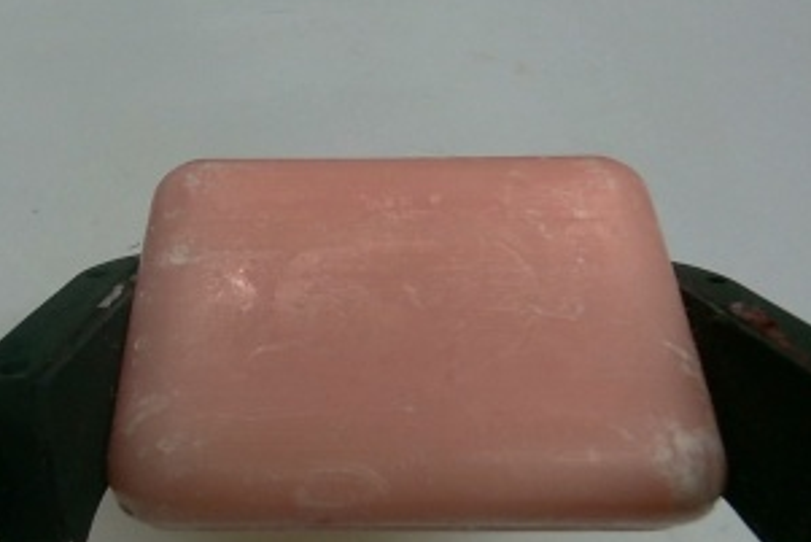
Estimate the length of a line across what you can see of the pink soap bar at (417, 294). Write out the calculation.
Physical size ≈ 4.9 cm
Endpoints: (417, 160), (417, 527)
Apparent size = 527 − 160 = 367 px
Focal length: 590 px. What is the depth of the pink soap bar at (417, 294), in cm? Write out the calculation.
Depth = focal length × physical size / apparent size = 590 × 4.9 / 367 = 7.9 cm
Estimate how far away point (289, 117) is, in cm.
26.5
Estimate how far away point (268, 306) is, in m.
0.076
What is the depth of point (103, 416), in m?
0.074
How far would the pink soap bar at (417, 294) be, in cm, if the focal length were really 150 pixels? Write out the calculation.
Depth = focal length × physical size / apparent size = 150 × 4.9 / 367 = 2.0 cm
